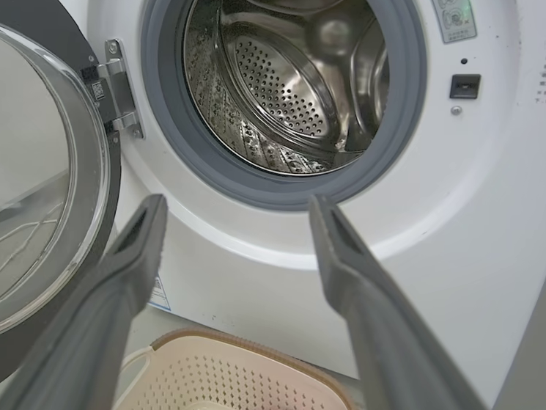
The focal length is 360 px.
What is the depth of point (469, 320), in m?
0.412
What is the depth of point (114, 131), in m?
0.512
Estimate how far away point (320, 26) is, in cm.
71.0
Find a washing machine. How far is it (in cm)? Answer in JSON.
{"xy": [30, 73], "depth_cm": 41.7}
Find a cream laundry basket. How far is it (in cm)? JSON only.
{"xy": [212, 378], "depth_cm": 55.8}
